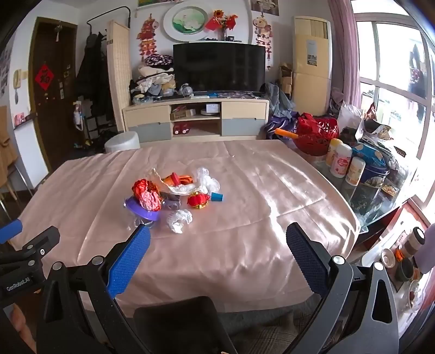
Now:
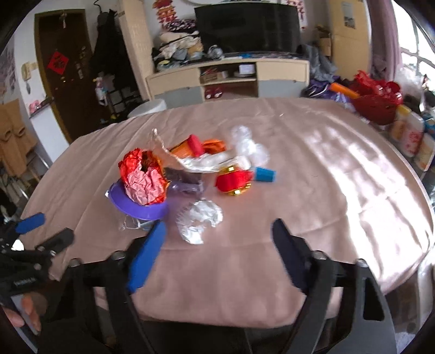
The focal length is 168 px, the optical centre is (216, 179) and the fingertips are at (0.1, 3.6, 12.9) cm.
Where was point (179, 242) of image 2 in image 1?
[168, 233]
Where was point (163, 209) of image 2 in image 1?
[158, 215]
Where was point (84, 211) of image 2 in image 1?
[93, 218]
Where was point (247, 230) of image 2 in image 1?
[206, 225]
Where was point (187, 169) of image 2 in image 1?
[172, 192]
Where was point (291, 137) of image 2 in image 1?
[237, 172]
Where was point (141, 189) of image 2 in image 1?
[149, 202]
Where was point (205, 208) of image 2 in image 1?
[184, 213]
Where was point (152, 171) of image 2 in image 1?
[154, 192]
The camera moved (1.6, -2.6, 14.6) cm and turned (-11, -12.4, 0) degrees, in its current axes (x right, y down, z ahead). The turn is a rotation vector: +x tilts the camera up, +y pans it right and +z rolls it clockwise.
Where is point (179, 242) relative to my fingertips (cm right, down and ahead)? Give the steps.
Same point in image 1: (168, 233)
Lens distortion: small
With the camera's turn undone = (168, 233) rotated by (11, 12.4, 0) degrees = (207, 198)
Shift in y = 198 - 242 = -44 px
Pixels from centre = 198 - 179 = 19 px
Depth = (focal length × move down - pixels from centre × move ahead) / shift = (168 × (-2.6) - 19 × 14.6) / (-44) = (-436.8 - 277.4) / (-44) = -714.2 / (-44) = 16.2 cm
Right of the camera ≈ -3.9 cm
Down from the camera ≈ 6.6 cm
Offset = (right, down, depth) - fingertips = (-3.9, 6.6, 16.2) - (0.1, 3.6, 12.9) = (-4.0, 3.0, 3.3) cm
Between the fingers? no
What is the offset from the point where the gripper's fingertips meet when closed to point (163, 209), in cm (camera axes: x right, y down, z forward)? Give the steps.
Same point in image 1: (158, 215)
Lens distortion: too large to triangulate
Depth ≈ 17.9 cm
Right of the camera ≈ -6.0 cm
Down from the camera ≈ 3.4 cm
Offset = (right, down, depth) - fingertips = (-6.0, 3.4, 17.9) - (0.1, 3.6, 12.9) = (-6.1, -0.2, 5.0) cm
Between the fingers? no
